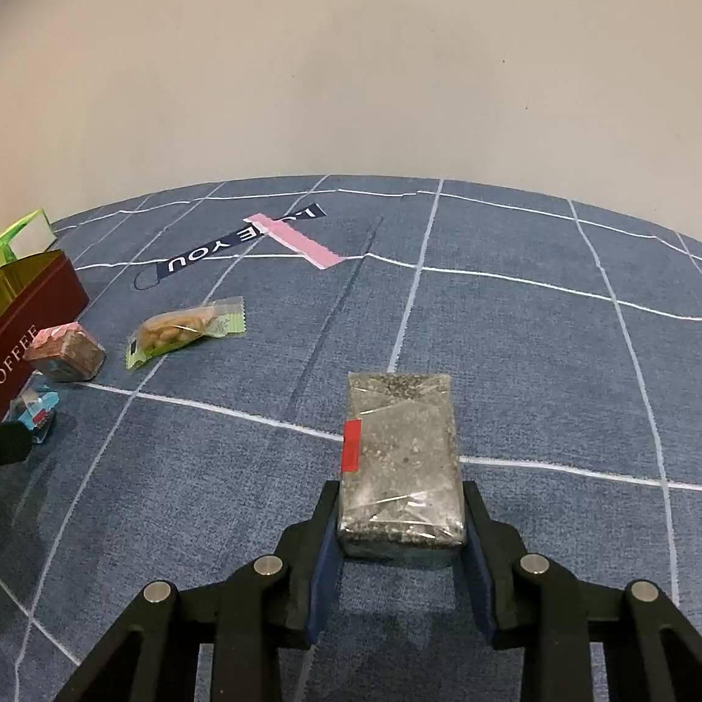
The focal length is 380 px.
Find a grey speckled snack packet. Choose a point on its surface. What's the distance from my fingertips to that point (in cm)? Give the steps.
Where the fingertips would meet: at (402, 502), depth ≈ 12.9 cm
Grey speckled snack packet: at (402, 484), depth ≈ 10.3 cm
Forward = object depth - fingertip depth = 10.3 - 12.9 = -2.6 cm
Right of the fingertips ≈ 0.0 cm
Down from the fingertips ≈ -1.3 cm
Straight-line distance = sqrt(forward^2 + right^2 + down^2) = sqrt((-2.6)^2 + 0.0^2 + (-1.3)^2) = 2.9 cm
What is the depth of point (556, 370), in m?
0.17
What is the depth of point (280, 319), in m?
0.19
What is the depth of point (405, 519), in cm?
9.7
